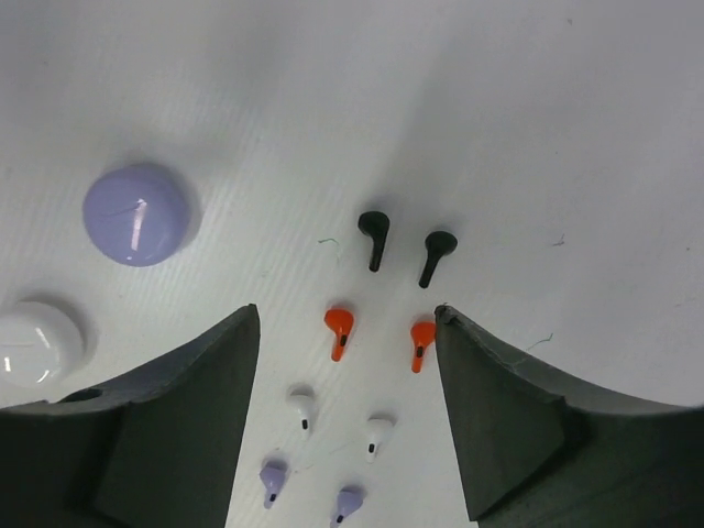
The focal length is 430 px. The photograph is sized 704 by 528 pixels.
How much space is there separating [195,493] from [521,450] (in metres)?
0.07

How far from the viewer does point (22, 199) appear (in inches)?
8.74

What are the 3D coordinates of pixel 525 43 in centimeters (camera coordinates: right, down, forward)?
(8.3, -10.7, 20.4)

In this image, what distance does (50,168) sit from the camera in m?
0.22

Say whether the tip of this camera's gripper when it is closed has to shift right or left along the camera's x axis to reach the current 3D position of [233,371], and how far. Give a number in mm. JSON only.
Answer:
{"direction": "left", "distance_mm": 30}

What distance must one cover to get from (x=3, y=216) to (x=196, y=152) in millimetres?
110

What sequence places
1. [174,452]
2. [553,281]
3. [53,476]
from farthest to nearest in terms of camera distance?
1. [553,281]
2. [174,452]
3. [53,476]

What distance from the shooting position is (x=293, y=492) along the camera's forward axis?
0.28m

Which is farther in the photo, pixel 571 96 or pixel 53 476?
pixel 571 96

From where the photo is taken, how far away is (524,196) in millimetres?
225

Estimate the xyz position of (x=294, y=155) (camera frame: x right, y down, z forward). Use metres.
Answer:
(-0.029, -0.056, 0.218)

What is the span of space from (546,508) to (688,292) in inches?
9.12

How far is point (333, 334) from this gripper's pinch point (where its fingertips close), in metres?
0.10

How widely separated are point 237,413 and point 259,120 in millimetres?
147

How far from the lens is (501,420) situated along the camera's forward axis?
8.6 centimetres

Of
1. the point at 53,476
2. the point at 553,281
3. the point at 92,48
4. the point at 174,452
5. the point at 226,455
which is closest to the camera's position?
the point at 53,476

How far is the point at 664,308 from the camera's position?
0.798 ft

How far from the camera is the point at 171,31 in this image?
7.91 inches

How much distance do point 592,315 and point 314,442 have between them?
0.18 metres

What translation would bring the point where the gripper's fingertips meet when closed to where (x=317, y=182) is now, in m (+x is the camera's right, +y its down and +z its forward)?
(-0.016, -0.060, 0.072)

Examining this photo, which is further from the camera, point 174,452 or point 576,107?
point 576,107

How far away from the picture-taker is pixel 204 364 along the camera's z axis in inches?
3.70

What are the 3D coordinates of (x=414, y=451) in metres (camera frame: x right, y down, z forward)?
(0.039, 0.117, 0.269)

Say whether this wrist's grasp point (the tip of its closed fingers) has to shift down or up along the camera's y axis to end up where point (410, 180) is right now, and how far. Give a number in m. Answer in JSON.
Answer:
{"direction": "up", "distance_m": 0.060}

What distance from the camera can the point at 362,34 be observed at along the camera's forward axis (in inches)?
7.97

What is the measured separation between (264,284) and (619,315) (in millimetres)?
203

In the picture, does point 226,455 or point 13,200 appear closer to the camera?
point 226,455
